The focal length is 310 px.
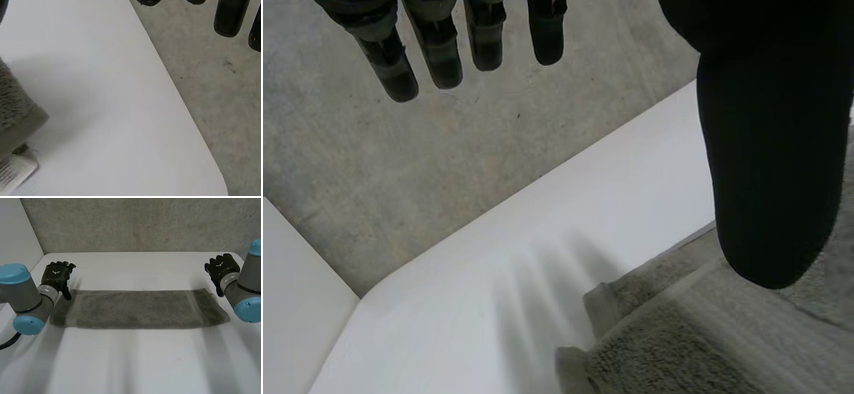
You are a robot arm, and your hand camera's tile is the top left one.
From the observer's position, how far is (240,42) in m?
0.543

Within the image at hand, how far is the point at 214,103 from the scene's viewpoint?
0.591 metres

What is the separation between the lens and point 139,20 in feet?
1.942

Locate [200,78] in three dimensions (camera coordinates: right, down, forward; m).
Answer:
(0.132, -0.036, 0.588)

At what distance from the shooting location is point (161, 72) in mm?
585

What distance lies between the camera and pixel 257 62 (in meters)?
0.540

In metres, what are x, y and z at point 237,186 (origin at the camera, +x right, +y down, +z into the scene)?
(0.217, 0.182, 0.624)

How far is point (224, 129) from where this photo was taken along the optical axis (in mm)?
598

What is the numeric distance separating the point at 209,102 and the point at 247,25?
154 mm

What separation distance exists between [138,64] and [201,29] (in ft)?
0.435

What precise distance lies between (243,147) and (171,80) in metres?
0.191

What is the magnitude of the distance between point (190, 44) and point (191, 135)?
17.0 cm

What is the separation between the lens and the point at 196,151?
57.6 centimetres

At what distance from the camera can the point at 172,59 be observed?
0.597 m

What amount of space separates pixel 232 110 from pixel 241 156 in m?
0.098

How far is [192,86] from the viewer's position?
23.55 inches

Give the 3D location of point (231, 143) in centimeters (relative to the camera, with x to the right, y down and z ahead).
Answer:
(19.7, 8.9, 60.2)
